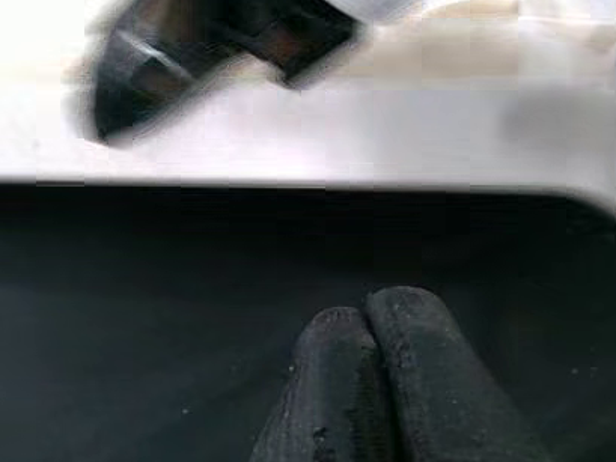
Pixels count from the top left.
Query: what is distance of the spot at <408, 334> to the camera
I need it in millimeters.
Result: Approximately 76 millimeters.
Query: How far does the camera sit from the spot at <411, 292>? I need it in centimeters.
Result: I'd estimate 9.1 centimeters.
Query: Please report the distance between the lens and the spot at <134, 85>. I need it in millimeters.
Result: Close to 124 millimeters.
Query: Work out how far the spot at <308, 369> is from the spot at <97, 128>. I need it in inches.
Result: Estimated: 3.5 inches.
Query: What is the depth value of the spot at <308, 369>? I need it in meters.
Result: It's 0.075 meters away.
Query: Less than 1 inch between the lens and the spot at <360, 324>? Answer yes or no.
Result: No.
